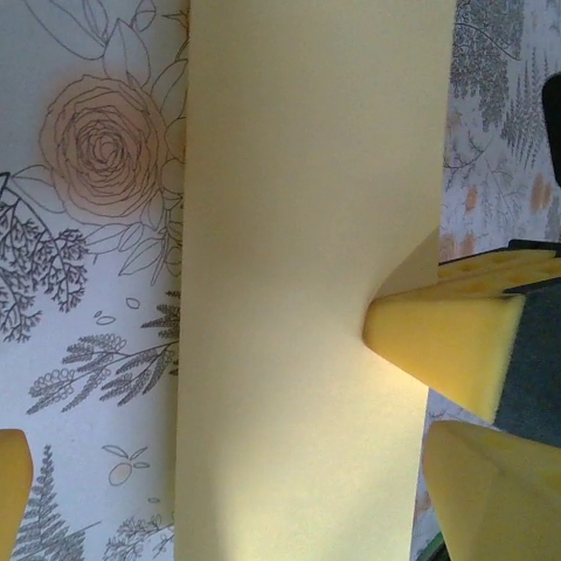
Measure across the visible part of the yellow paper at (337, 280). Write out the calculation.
True span: about 7.4 cm
Opposite edges: (183, 276), (426, 283)
Span in pixels = sqrt((426 - 183)^2 + (283 - 276)^2) = 243 px
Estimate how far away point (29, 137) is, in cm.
11.4
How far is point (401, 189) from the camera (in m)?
0.13
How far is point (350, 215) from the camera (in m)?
0.13
